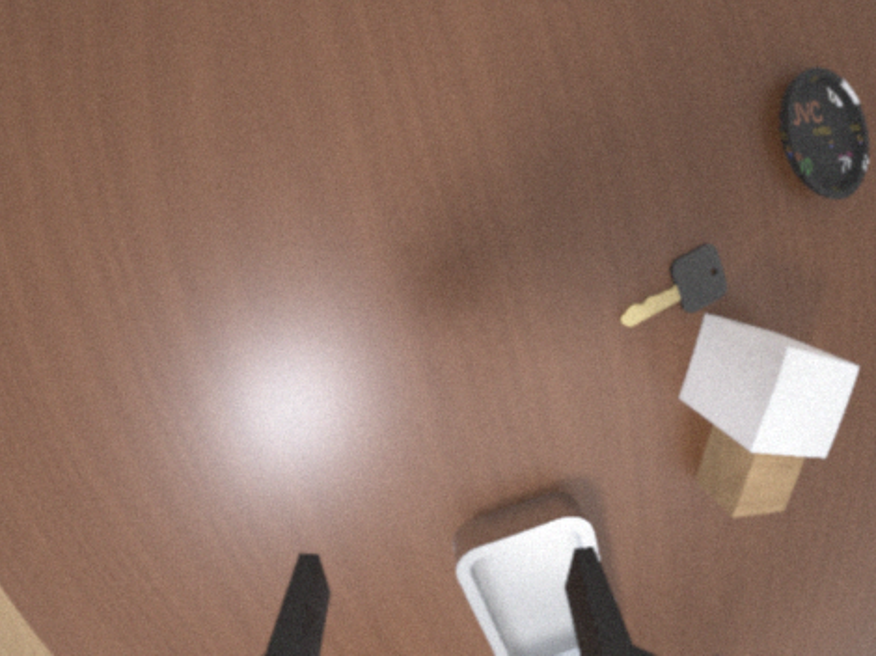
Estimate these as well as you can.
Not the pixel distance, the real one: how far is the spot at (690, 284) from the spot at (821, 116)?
132 millimeters
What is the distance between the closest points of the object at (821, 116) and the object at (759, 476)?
127 millimeters
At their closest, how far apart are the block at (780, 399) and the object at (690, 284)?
4 millimeters
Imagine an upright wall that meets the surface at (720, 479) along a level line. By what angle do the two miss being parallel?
0°
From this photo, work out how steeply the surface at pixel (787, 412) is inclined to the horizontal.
0°
